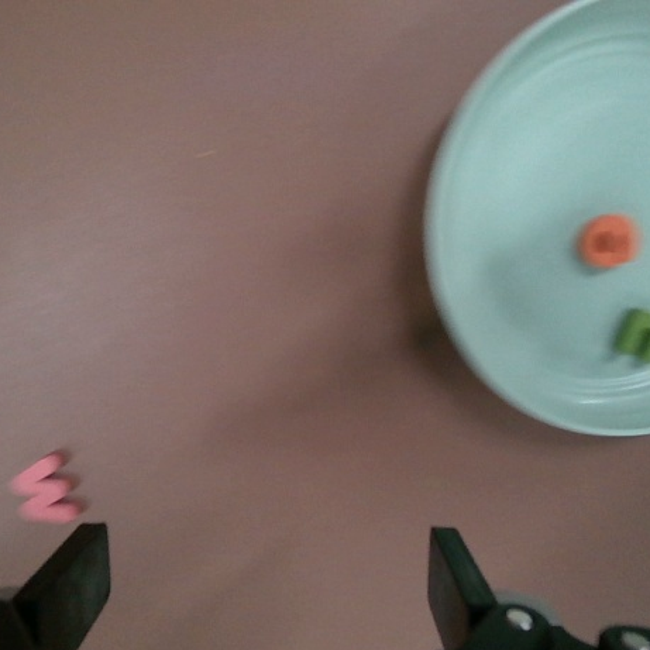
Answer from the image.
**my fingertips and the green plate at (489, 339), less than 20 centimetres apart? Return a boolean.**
true

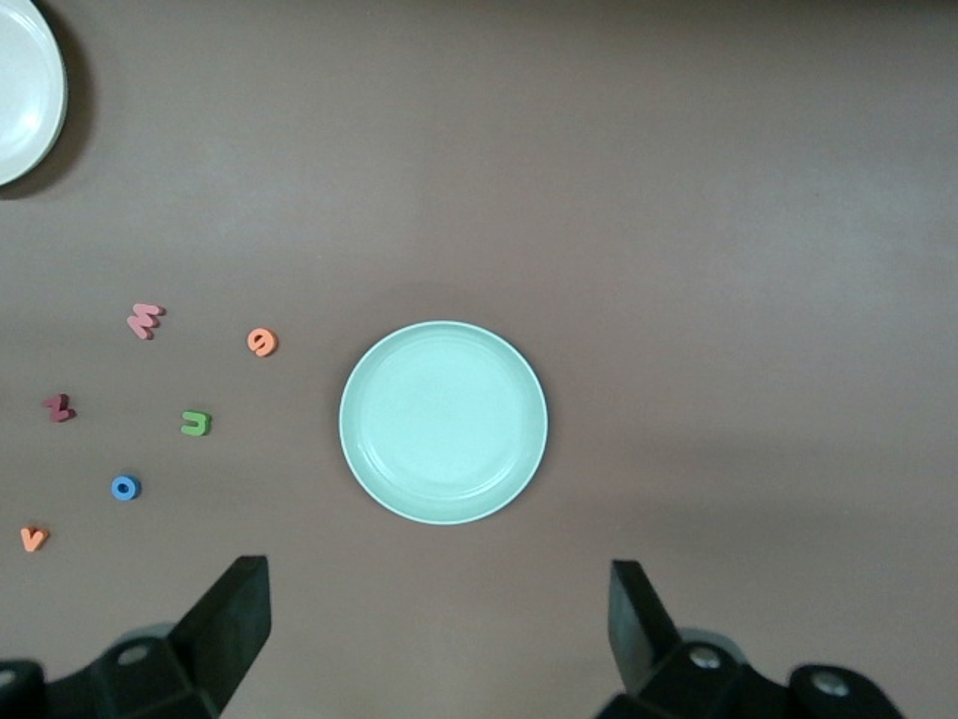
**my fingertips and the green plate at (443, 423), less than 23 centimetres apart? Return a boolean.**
false

